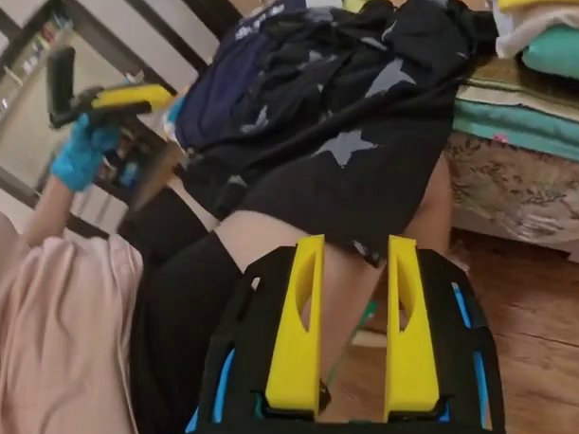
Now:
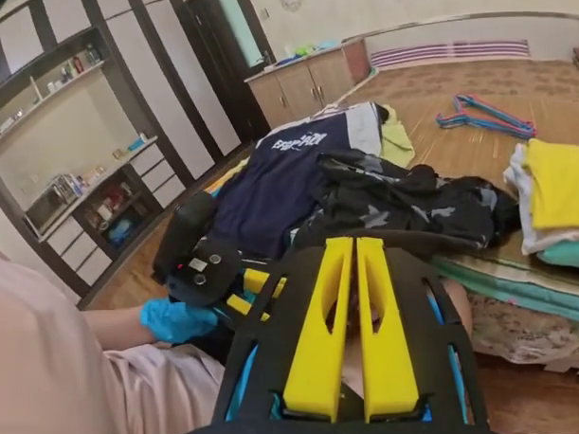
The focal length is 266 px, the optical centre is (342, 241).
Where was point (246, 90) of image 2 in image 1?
[223, 0]
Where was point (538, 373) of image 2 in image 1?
[561, 264]
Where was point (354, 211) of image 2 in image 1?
[293, 62]
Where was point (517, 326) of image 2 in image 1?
[520, 184]
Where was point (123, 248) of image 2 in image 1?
[135, 189]
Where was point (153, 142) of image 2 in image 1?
[140, 78]
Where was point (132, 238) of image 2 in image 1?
[142, 178]
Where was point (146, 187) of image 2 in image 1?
[143, 125]
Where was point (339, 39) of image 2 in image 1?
out of view
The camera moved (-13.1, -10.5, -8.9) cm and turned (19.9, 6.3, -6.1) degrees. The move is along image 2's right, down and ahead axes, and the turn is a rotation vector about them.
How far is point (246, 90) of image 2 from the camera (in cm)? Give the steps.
Match in image 1: (223, 0)
Lens distortion: too large to triangulate
Depth ≈ 270.7 cm
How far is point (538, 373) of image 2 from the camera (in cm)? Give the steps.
Match in image 1: (561, 264)
Lens distortion: too large to triangulate
Depth ≈ 64.2 cm
